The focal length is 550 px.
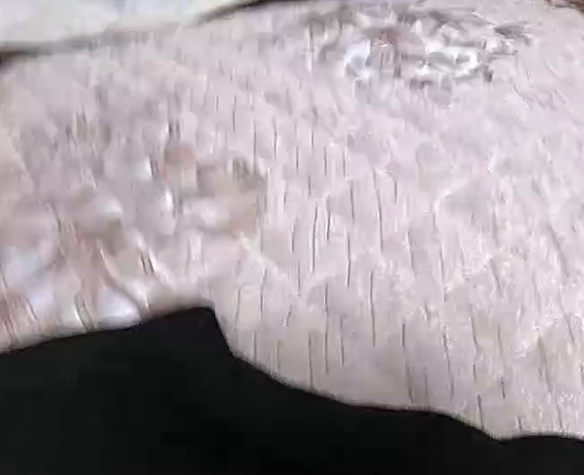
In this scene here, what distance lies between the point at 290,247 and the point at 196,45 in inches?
8.80

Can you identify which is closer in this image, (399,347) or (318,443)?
(318,443)

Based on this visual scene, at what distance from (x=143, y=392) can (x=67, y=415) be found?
0.077 ft

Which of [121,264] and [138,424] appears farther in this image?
[121,264]

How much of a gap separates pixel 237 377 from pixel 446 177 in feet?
0.373

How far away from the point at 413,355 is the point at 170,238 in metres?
0.102

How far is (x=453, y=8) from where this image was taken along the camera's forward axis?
33.5cm

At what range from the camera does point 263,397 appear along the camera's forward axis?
126 mm

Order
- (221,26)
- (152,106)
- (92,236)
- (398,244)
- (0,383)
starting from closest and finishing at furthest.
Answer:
1. (0,383)
2. (398,244)
3. (92,236)
4. (152,106)
5. (221,26)

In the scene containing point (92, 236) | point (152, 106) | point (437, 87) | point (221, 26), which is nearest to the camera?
point (92, 236)

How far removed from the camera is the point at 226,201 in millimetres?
211

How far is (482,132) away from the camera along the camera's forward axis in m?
0.219

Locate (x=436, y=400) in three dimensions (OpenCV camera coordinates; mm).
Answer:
(37, 41, 133)

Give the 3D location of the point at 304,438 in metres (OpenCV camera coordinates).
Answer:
(0.003, 0.045, 0.117)

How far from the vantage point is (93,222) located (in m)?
0.221

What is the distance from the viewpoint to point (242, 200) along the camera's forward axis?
0.689ft

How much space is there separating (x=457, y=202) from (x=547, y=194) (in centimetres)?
3.4

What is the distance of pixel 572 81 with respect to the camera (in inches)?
9.68

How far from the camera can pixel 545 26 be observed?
30.1cm

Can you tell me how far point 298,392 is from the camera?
0.127 metres

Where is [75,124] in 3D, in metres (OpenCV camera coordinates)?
(-0.125, -0.071, 0.303)

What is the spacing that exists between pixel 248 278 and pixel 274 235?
0.067 feet

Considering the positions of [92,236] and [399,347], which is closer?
[399,347]
